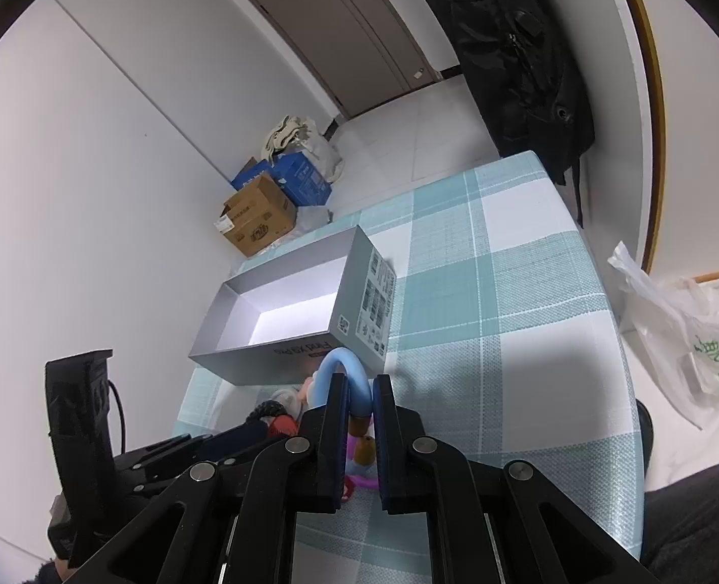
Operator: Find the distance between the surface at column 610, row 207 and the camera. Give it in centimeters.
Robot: 38.0 centimeters
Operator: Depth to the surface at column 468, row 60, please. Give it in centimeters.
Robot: 32.3 centimeters
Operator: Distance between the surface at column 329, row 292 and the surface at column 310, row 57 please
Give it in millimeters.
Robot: 2501 millimeters
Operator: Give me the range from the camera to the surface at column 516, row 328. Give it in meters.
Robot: 0.176 meters
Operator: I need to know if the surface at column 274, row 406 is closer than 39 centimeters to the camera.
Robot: yes
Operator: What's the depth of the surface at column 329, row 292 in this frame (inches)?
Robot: 11.9 inches
